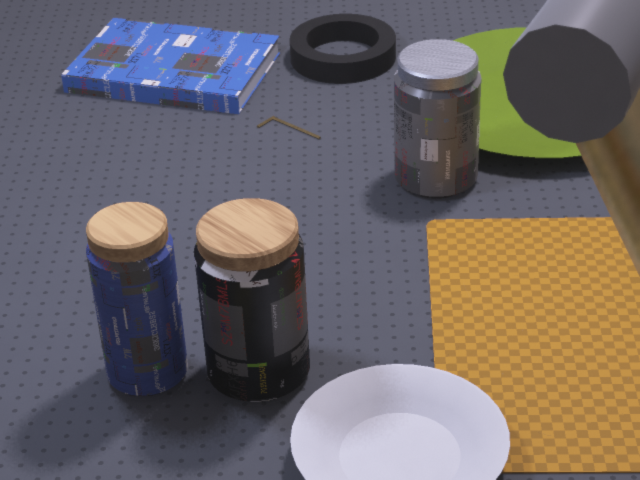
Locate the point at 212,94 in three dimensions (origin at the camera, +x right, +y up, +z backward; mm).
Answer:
(-106, 143, -1344)

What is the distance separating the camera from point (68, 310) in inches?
43.49

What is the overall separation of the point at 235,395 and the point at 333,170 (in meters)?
0.323

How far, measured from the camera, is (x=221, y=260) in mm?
933

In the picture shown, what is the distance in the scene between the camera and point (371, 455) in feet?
3.120

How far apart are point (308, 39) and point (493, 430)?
0.612 metres

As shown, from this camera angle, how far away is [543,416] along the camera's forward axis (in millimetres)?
982

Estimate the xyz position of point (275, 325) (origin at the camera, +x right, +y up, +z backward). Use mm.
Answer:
(-31, -60, -963)

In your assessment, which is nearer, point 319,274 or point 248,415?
point 248,415

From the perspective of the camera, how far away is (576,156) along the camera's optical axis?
49.76 inches

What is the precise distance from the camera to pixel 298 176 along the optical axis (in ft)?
4.112

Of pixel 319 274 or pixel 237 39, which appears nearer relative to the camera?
pixel 319 274

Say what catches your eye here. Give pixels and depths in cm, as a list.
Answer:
- jar [252,299]: 94.4 cm

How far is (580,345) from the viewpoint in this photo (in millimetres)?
1044

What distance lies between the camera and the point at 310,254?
1.155m

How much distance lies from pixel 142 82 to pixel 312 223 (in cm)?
28.3

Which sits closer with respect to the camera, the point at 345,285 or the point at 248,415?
the point at 248,415

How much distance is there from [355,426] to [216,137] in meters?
0.429
